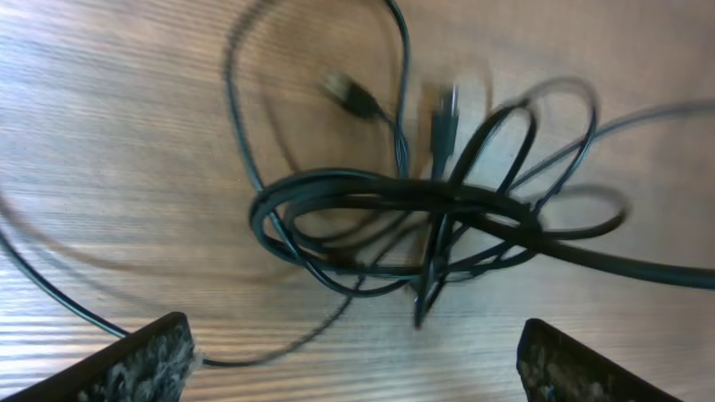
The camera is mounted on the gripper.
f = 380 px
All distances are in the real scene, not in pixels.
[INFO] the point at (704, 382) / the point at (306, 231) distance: 568 mm
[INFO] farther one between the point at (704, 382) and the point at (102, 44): the point at (704, 382)
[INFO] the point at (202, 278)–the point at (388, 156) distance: 120 mm
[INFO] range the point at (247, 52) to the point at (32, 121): 92 mm
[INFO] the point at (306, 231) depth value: 209 mm
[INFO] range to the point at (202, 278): 196 mm
